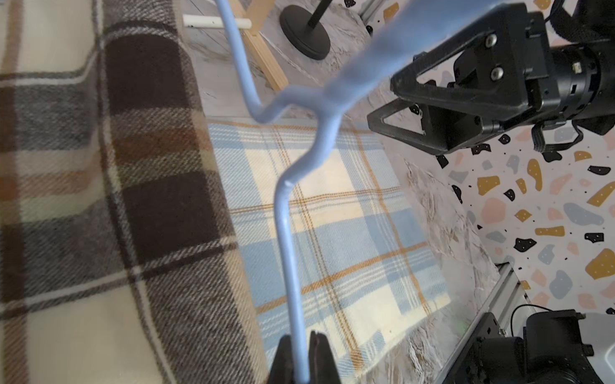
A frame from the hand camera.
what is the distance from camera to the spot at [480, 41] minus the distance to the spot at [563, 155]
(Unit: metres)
about -0.395 meters
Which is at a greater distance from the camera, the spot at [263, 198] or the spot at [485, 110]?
the spot at [263, 198]
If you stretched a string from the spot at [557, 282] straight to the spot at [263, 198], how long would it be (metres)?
about 0.695 meters
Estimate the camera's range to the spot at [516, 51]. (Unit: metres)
about 0.173 meters
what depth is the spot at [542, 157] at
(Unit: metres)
about 0.604 meters
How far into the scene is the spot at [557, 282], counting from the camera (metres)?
about 0.619 meters
